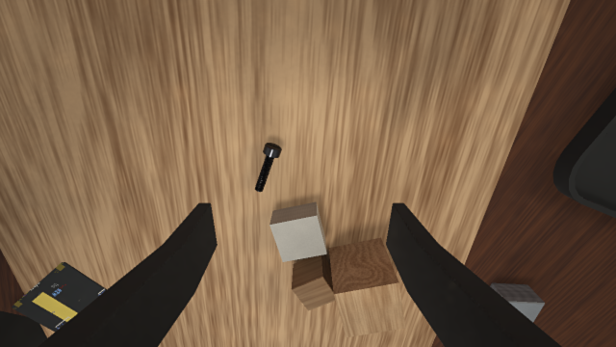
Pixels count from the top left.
**Question:** What's the distance from my viewpoint to the bolt at pixel (270, 153)? A rough figure will do. Answer in a sentence.
**Answer:** The camera sees the bolt at pixel (270, 153) at a depth of 163 mm.

**Question:** What depth would a depth sensor at the camera report for the card at pixel (59, 297)? A rough figure will do. Answer in a sentence.
**Answer:** The distance between the lens and the card at pixel (59, 297) is 229 mm.

**Question:** I want to know how far the block at pixel (298, 231) is from the camera. A rough figure will do. Answer in a sentence.
**Answer:** The block at pixel (298, 231) sits 180 mm from the camera.

**Question:** What is the distance between the camera and the point at (0, 120)? A rough figure will do. Answer in a sentence.
**Answer:** The point at (0, 120) lies at roughly 166 mm from the camera.

**Question:** Out of the point at (544, 61) and the point at (190, 333), which is closer in? Answer in a sentence.
**Answer:** Looking at the point at (544, 61) and the point at (190, 333), what sits nearer the lens is the point at (544, 61).

**Question:** Depth comparison between the point at (319, 16) and the point at (510, 123): which is farther? Answer in a sentence.
**Answer:** Checking the point at (319, 16) against the point at (510, 123), the farther from the camera turns out to be the point at (510, 123).

**Question:** Along the viewing direction, how far away is the point at (247, 200)? A rough figure will do. Answer in a sentence.
**Answer:** The point at (247, 200) has a depth from the camera of 190 mm.

